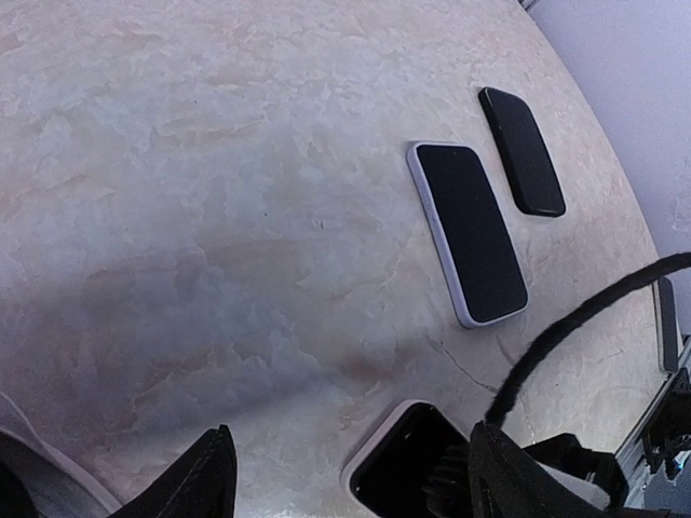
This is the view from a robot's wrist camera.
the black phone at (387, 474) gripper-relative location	23 mm to the right, 119 mm down, 64 mm forward
